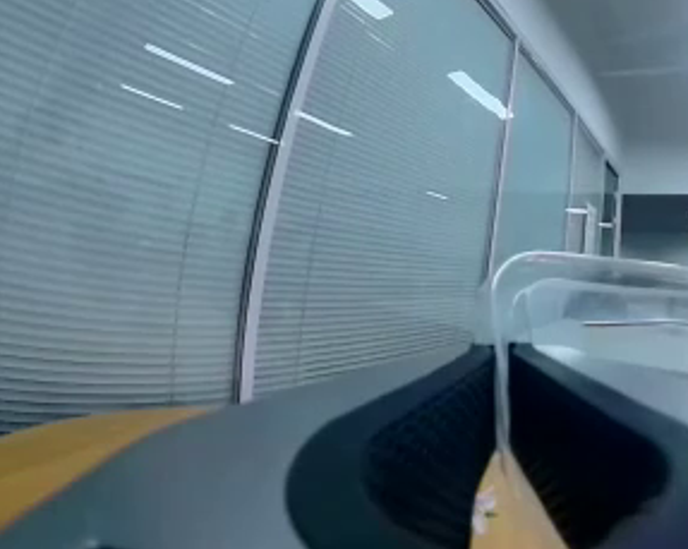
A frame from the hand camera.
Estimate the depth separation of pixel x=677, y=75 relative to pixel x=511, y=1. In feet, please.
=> 3.2 feet.
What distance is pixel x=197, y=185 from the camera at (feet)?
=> 2.7 feet.
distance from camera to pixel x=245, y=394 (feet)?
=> 3.2 feet.
